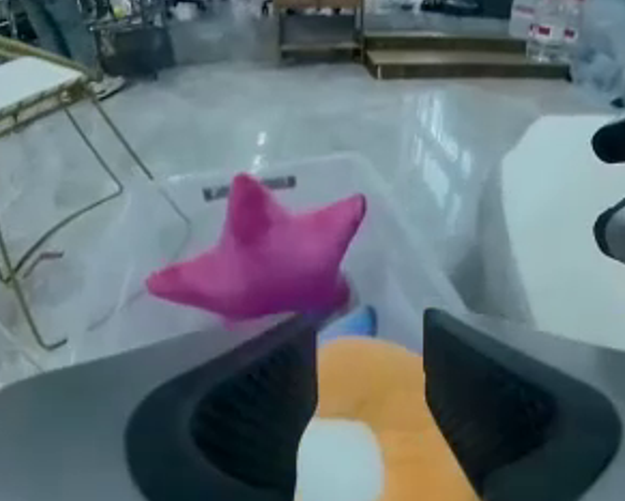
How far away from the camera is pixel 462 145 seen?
3.633 feet

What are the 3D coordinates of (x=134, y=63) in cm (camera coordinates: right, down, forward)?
(-130.1, -120.3, 191.6)

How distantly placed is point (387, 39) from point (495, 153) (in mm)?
1249

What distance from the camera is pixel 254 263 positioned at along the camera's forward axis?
494mm

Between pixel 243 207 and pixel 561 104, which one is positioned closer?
pixel 243 207

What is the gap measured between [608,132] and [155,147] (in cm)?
140.6

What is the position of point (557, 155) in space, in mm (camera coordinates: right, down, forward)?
(512, -171, 544)

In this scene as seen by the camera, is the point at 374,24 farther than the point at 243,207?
Yes

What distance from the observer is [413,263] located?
0.42 meters

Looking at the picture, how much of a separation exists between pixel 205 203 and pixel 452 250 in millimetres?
570

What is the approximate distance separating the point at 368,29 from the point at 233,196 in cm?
208.2

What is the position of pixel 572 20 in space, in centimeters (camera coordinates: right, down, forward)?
(179.3, -148.4, 140.8)

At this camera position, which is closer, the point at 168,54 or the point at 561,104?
the point at 561,104

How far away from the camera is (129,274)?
0.49m

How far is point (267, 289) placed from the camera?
0.51m

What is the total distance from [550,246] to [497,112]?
121.9cm

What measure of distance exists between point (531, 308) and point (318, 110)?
127.3 cm

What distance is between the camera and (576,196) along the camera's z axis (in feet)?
1.50

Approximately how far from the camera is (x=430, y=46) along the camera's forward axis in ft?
5.81

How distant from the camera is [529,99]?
4.589 ft

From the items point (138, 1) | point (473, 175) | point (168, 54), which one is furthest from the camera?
point (168, 54)

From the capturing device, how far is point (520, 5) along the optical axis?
163.5 centimetres

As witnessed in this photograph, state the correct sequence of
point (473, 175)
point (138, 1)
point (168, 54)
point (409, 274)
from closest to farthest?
point (409, 274)
point (473, 175)
point (138, 1)
point (168, 54)
